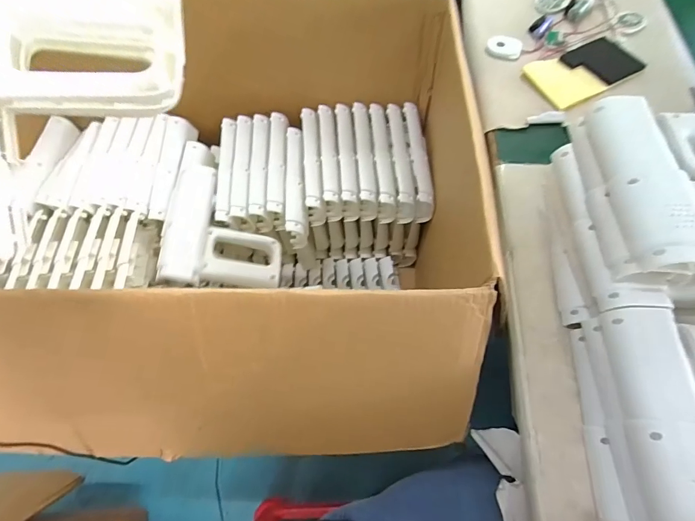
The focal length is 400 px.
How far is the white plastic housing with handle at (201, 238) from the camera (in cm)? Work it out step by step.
Opposite edges: (160, 245), (281, 245)
Actual span ≈ 19.6 cm
Span in the image = 281 - 160 = 121 px
Distance = focal length × actual span / span in the image = 400 × 19.6 / 121 = 64.8 cm
